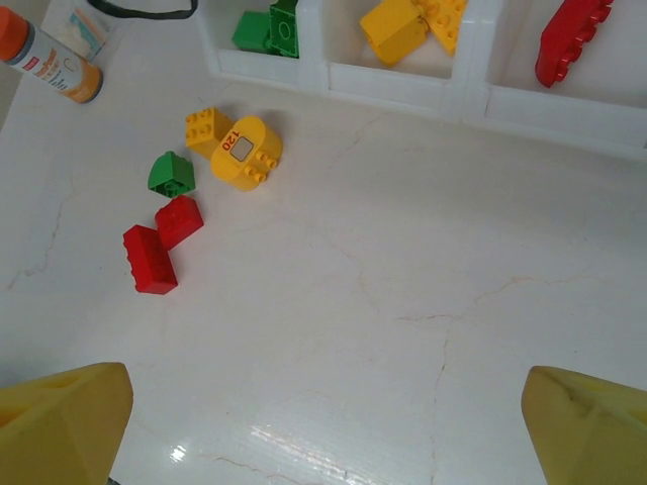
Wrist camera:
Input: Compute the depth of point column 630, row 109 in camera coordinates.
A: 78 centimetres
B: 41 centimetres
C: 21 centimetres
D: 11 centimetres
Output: C
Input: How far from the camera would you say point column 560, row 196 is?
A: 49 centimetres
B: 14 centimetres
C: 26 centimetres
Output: C
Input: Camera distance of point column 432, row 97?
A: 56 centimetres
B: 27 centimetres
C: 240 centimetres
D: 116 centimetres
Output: B
